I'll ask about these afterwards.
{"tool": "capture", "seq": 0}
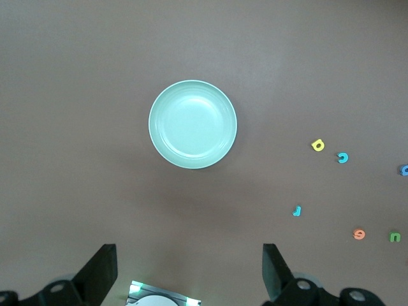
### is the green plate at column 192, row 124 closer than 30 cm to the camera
Nope

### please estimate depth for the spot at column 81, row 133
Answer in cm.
Around 59.1 cm

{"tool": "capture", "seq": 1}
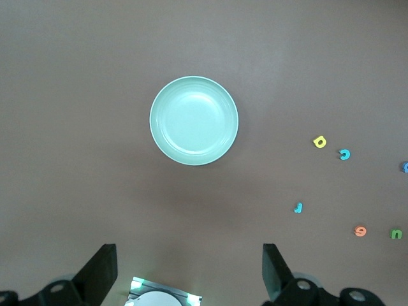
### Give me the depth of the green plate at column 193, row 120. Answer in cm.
Around 56.6 cm

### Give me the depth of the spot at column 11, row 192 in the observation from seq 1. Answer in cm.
Around 63.0 cm

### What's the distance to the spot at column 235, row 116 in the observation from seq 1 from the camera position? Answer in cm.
Around 54.8 cm

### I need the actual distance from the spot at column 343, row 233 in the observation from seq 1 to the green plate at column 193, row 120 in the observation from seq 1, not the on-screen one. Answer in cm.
Around 47.0 cm

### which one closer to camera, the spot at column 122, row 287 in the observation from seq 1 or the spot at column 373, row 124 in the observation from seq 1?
The spot at column 373, row 124 in the observation from seq 1

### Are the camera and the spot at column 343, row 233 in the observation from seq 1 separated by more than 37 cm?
Yep

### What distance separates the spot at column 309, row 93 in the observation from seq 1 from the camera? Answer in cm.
Around 55.1 cm

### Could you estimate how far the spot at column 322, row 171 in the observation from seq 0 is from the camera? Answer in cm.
Around 58.7 cm

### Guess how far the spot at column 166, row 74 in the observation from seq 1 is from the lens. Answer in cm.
Around 55.5 cm

